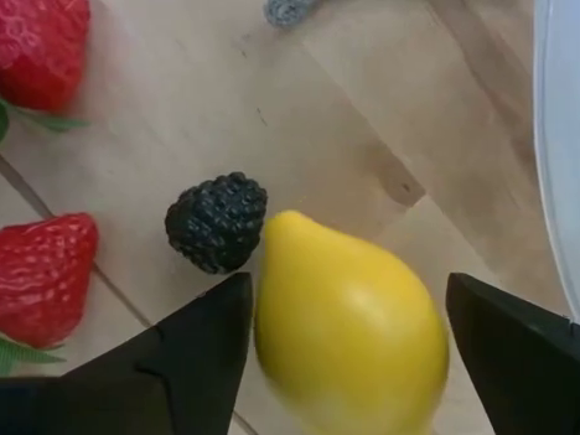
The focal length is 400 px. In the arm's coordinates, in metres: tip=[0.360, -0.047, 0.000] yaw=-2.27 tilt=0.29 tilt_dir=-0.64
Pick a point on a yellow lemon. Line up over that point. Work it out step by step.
Yellow lemon: pixel (353, 342)
Going straight down, the gripper lands at: (361, 291)
Offset right in the image ≈ -0.004 m
Offset up in the image ≈ -0.005 m
Image right, in the arm's axes = (cos(yaw), sin(yaw)) = (cos(-2.27), sin(-2.27)) = (-0.644, -0.765)
Image up, in the arm's axes = (-sin(yaw), cos(yaw)) = (0.765, -0.644)
Move = offset right × image right + offset up × image up = -0.004 × (-0.644, -0.765) + (-0.005) × (0.765, -0.644) = (-0.001, 0.006) m
Target = tip + move = (0.360, -0.047) + (-0.001, 0.006) = (0.359, -0.041) m
Distance to move = √((-0.001)² + 0.006²) = 0.006 m
Already lined up (within 0.02 m)? 0.006 < 0.02, so yes
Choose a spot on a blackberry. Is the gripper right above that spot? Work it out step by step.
Blackberry: pixel (218, 210)
Going straight down, the gripper lands at: (361, 291)
Offset right in the image ≈ -0.036 m
Offset up in the image ≈ 0.022 m
Image right, in the arm's axes = (cos(yaw), sin(yaw)) = (cos(-2.27), sin(-2.27)) = (-0.644, -0.765)
Image up, in the arm's axes = (-sin(yaw), cos(yaw)) = (0.765, -0.644)
Move = offset right × image right + offset up × image up = -0.036 × (-0.644, -0.765) + 0.022 × (0.765, -0.644) = (0.040, 0.013) m
Target = tip + move = (0.360, -0.047) + (0.040, 0.013) = (0.400, -0.034) m
Distance to move = √(0.040² + 0.013²) = 0.042 m
Lined up (within 0.02 m)? 0.042 ≥ 0.02, so no
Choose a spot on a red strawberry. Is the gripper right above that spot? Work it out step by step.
Red strawberry: pixel (15, 278)
Going straight down, the gripper lands at: (361, 291)
Offset right in the image ≈ -0.079 m
Offset up in the image ≈ 0.007 m
Image right, in the arm's axes = (cos(yaw), sin(yaw)) = (cos(-2.27), sin(-2.27)) = (-0.644, -0.765)
Image up, in the arm's axes = (-sin(yaw), cos(yaw)) = (0.765, -0.644)
Move = offset right × image right + offset up × image up = -0.079 × (-0.644, -0.765) + 0.007 × (0.765, -0.644) = (0.056, 0.056) m
Target = tip + move = (0.360, -0.047) + (0.056, 0.056) = (0.416, 0.009) m
Distance to move = √(0.056² + 0.056²) = 0.079 m
Lined up (within 0.02 m)? 0.079 ≥ 0.02, so no
